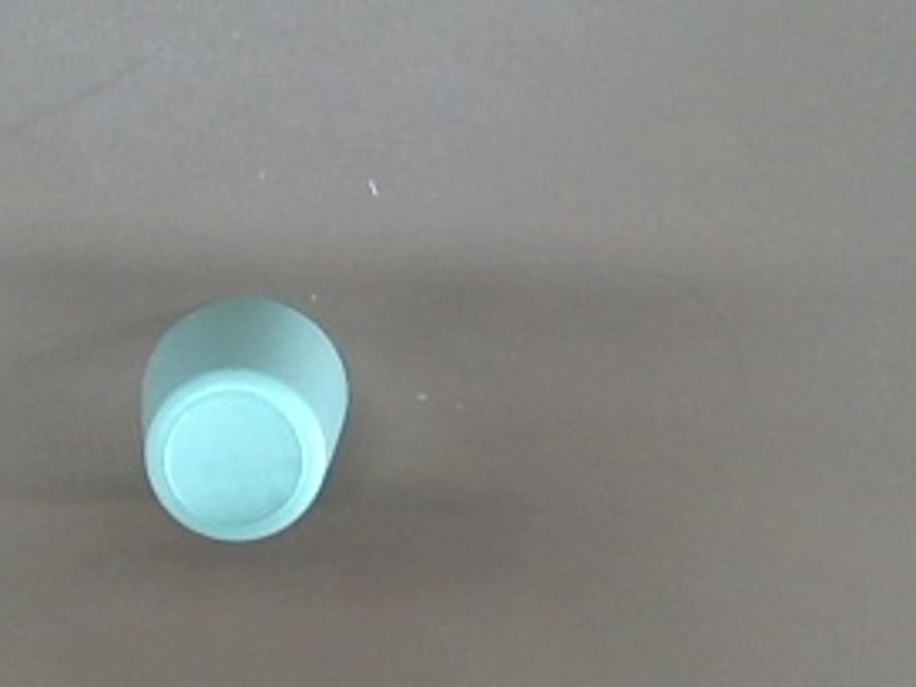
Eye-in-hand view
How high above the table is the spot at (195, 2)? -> 0.0 centimetres
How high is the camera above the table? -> 47.0 centimetres
